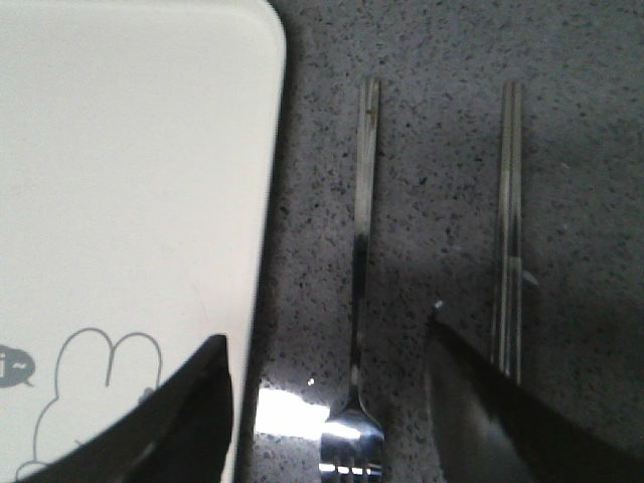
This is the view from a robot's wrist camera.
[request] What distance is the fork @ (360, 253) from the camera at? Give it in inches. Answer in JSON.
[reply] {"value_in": 8.3}
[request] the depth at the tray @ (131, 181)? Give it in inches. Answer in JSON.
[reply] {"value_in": 8.9}
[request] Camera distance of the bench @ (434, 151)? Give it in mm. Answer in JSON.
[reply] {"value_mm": 215}
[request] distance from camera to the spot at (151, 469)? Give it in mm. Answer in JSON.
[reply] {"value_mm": 67}
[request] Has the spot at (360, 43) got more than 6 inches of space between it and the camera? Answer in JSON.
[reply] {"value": true}
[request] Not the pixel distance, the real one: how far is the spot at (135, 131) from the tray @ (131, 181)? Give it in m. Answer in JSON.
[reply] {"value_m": 0.024}
